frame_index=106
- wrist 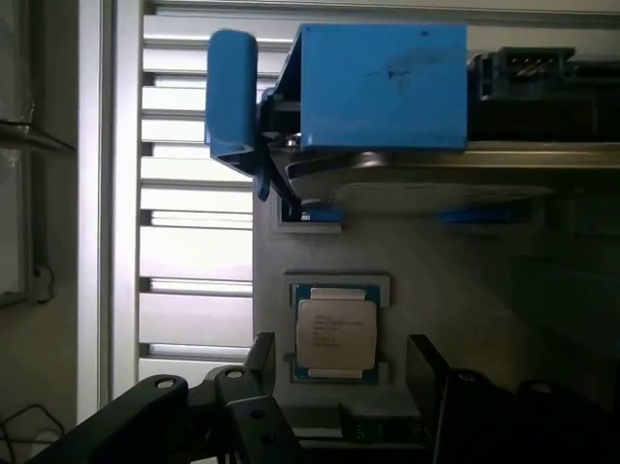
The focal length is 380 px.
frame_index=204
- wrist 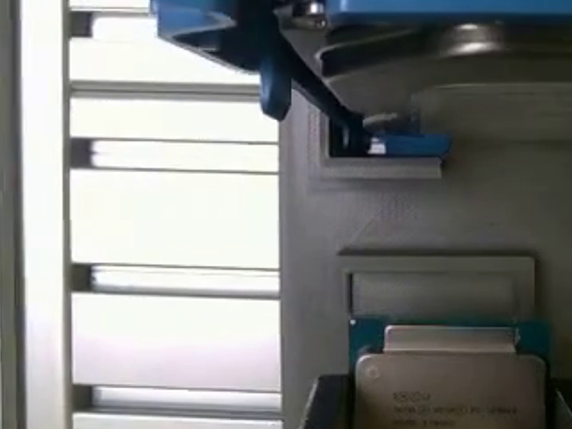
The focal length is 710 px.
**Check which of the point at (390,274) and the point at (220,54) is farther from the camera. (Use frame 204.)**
the point at (390,274)

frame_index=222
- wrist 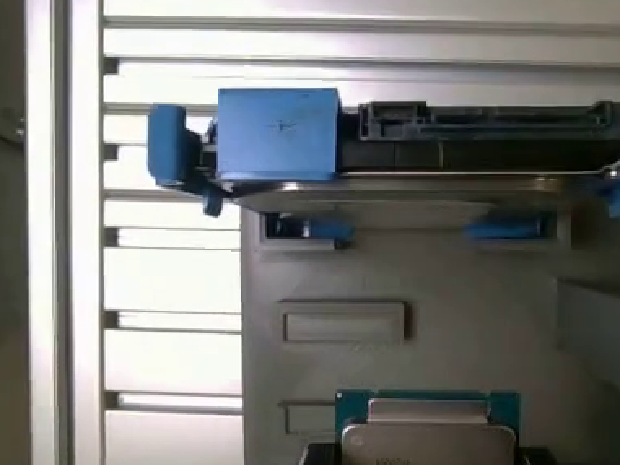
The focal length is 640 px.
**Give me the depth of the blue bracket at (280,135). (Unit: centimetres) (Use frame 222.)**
14.1 centimetres

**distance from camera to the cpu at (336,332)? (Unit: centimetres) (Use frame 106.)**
20.4 centimetres

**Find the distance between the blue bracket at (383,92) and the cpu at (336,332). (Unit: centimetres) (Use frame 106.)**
16.3 centimetres

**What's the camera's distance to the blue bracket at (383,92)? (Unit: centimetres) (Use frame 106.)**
5.8 centimetres

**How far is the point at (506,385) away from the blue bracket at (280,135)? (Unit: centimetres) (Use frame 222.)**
19.3 centimetres

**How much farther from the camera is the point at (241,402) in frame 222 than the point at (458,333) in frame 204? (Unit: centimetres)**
15.8 centimetres

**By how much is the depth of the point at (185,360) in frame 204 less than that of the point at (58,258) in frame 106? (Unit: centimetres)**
81.7 centimetres

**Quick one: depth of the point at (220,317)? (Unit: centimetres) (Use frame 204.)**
22.9 centimetres

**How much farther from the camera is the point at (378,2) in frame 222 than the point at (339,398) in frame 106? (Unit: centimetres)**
8.2 centimetres

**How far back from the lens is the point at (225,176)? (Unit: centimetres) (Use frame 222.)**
14.2 centimetres

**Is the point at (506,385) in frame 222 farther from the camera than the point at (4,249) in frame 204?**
yep

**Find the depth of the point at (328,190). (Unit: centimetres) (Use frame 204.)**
21.2 centimetres

